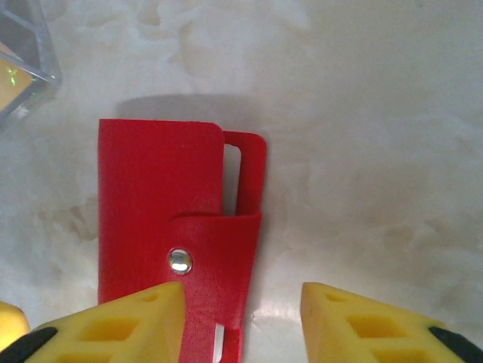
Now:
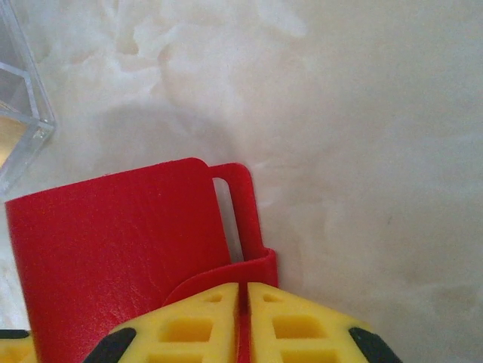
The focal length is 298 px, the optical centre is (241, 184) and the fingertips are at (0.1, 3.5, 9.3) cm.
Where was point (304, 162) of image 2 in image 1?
[298, 129]
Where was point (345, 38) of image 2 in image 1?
[340, 34]
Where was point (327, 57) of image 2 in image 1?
[325, 47]
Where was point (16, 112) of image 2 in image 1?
[26, 63]
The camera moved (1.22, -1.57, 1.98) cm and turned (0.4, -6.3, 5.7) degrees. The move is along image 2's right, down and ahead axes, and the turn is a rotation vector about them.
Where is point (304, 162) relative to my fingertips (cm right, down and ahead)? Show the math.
Same point in image 1: (298, 129)
Lens distortion: small
Without the rotation = (298, 129) rotated by (-0.4, 6.3, -5.7) degrees = (327, 123)
Parallax in y = 123 - 162 = -39 px
Pixels from centre = 123 - 184 = -61 px
Depth = (focal length * move down - pixels from centre * move ahead) / parallax = (298 * (-1.57) - (-61) * 1.98) / (-39) = (-467.86 - (-120.78)) / (-39) = -347.08 / (-39) = 8.9 cm
Right of the camera = (x - centre x) * depth / focal length = (304 - 241) * 8.9 / 298 = 1.9 cm
Down from the camera = (y - centre y) * depth / focal length = (162 - 184) * 8.9 / 298 = -0.7 cm
From the fingertips = (right, down, depth) - fingertips = (1.9, -0.7, 8.9) - (0.1, 3.5, 9.3) = (1.8, -4.2, -0.4) cm
Between the fingers? no
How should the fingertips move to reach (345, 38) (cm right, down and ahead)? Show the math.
Same point in image 1: (340, 34)
Lens distortion: small
Without the rotation = (340, 34) rotated by (-0.4, 6.3, -5.7) degrees = (361, 19)
Parallax in y = 19 - 38 = -19 px
Pixels from centre = 19 - 184 = -165 px
Depth = (focal length * move down - pixels from centre * move ahead) / parallax = (298 * (-1.57) - (-165) * 1.98) / (-19) = (-467.86 - (-326.7)) / (-19) = -141.16 / (-19) = 7.4 cm
Right of the camera = (x - centre x) * depth / focal length = (345 - 241) * 7.4 / 298 = 2.6 cm
Down from the camera = (y - centre y) * depth / focal length = (38 - 184) * 7.4 / 298 = -3.6 cm
From the fingertips = (right, down, depth) - fingertips = (2.6, -3.6, 7.4) - (0.1, 3.5, 9.3) = (2.5, -7.1, -1.9) cm
Between the fingers? no
